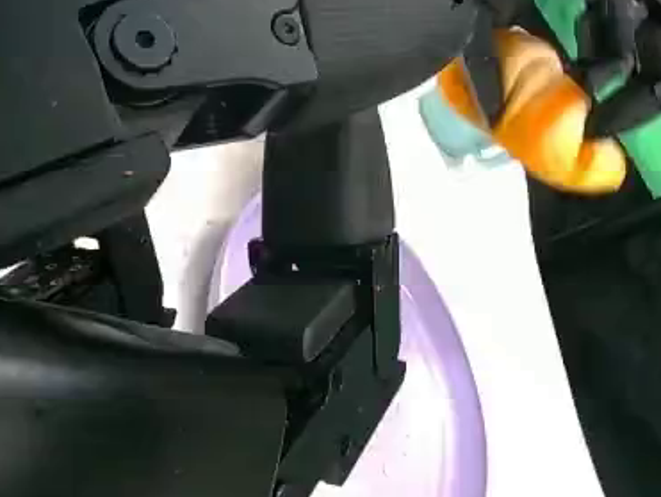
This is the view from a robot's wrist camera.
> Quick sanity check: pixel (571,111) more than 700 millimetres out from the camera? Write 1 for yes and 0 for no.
0
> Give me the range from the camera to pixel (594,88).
282 millimetres
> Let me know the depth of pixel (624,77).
280 millimetres
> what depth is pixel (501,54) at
284 millimetres
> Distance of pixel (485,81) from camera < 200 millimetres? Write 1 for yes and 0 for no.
0
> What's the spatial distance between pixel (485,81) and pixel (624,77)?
55 millimetres
